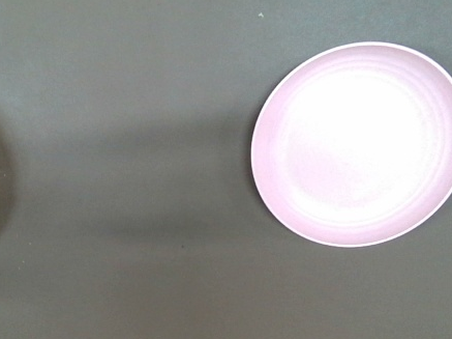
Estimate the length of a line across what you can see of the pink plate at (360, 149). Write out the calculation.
Actual size ≈ 19.8 cm
Edge pixels: (360, 43), (360, 246)
Size in the image = 246 - 43 = 203 px
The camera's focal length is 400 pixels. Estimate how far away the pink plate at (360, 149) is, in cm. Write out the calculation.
Distance from the camera = focal length * actual size / size in the image = 400 * 19.8 / 203 = 39.0 cm
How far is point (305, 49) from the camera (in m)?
0.39
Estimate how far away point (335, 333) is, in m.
0.48
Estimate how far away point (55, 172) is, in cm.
49.9
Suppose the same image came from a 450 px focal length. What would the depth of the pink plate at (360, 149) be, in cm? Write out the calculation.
Distance from the camera = focal length * actual size / size in the image = 450 * 19.8 / 203 = 43.9 cm
